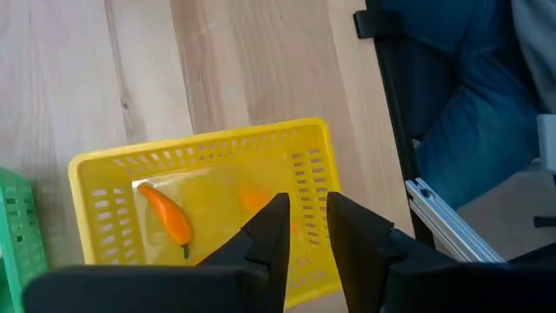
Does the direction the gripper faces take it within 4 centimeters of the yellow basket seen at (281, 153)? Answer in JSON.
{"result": true}
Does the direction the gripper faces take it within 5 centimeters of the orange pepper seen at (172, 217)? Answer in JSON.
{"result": false}
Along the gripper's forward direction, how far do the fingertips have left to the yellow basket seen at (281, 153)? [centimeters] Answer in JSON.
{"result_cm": 12.3}
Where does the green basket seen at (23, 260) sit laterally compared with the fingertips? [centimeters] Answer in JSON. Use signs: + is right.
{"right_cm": -14.6}
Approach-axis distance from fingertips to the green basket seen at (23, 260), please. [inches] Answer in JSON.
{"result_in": 0.9}
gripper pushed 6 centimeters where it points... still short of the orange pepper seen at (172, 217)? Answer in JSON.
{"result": true}
